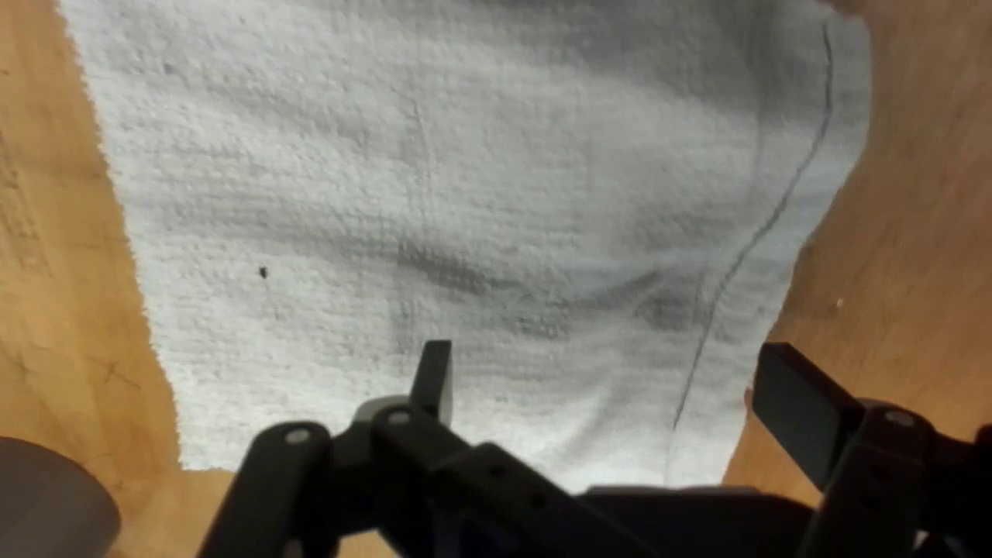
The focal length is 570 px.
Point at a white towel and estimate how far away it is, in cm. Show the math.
Pixel: (465, 178)
Edge pixels: (131, 246), (802, 246)
Size in the image = 802 - 131 = 671 px
Physical size: about 22.7 cm
Distance = focal length * physical size / size in the image = 570 * 22.7 / 671 = 19.3 cm
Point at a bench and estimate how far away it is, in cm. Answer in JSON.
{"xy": [62, 287], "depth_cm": 21.7}
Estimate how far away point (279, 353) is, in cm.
21.5
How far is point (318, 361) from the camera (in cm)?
21.6
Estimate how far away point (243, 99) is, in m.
0.168
